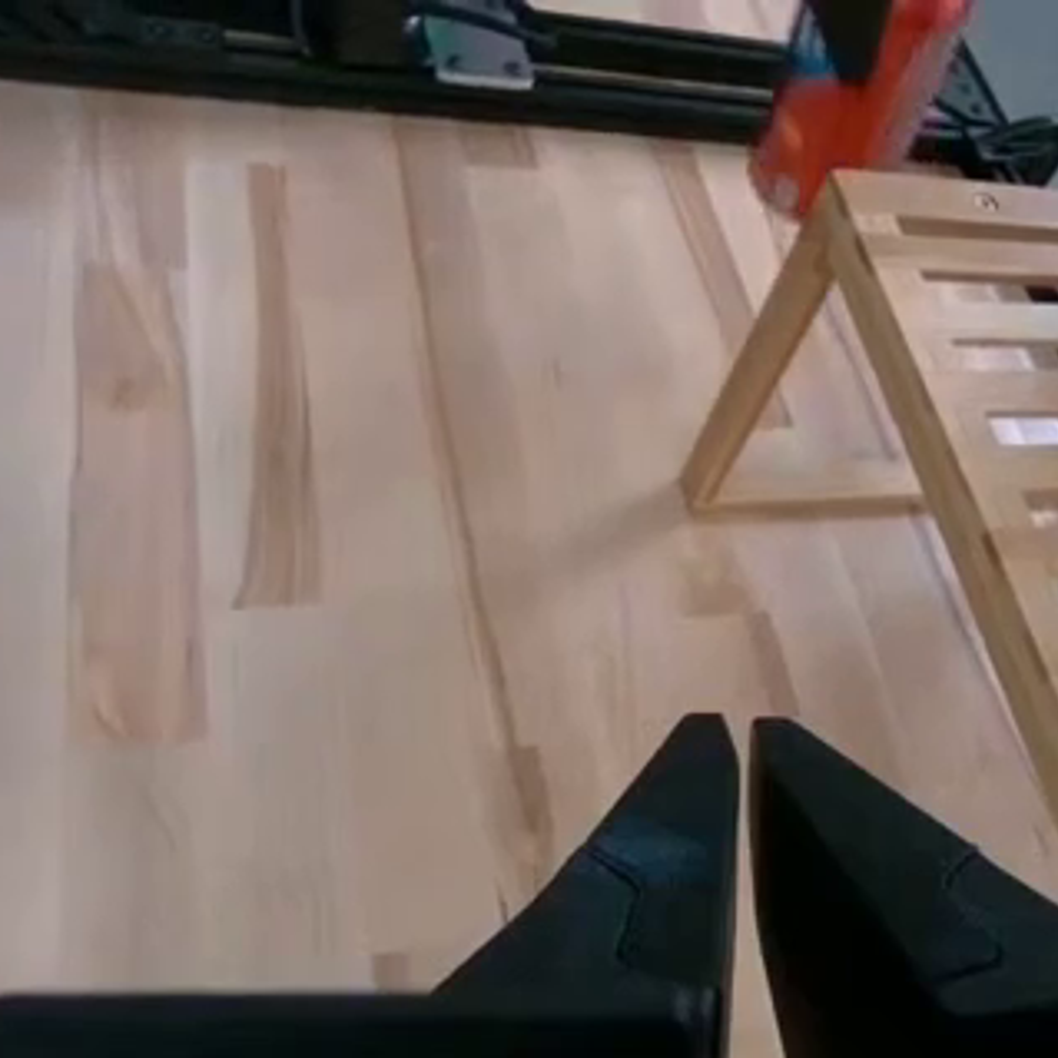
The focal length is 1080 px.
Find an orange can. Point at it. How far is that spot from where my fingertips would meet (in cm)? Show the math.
Where the fingertips would meet: at (761, 770), depth ≈ 10.9 cm
Orange can: at (847, 121), depth ≈ 43.7 cm
Forward = object depth - fingertip depth = 43.7 - 10.9 = 32.8 cm
Right of the fingertips ≈ 6.7 cm
Down from the fingertips ≈ -20.7 cm
Distance = sqrt(forward^2 + right^2 + down^2) = sqrt(32.8^2 + 6.7^2 + (-20.7)^2) = 39.4 cm
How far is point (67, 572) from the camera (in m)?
0.374
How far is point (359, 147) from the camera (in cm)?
52.3
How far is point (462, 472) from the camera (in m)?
0.444
